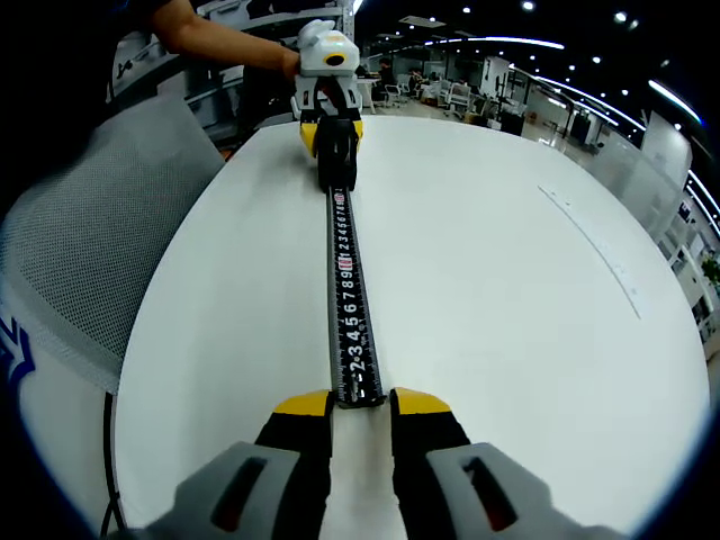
Pixel (511, 174) lies at roughly 35.2 cm from the camera.
Comparing pixel (530, 192) with pixel (434, 241), the nearer to the camera is pixel (434, 241).
The real-world distance between pixel (528, 307) and pixel (205, 246) is approximately 32.1 cm.
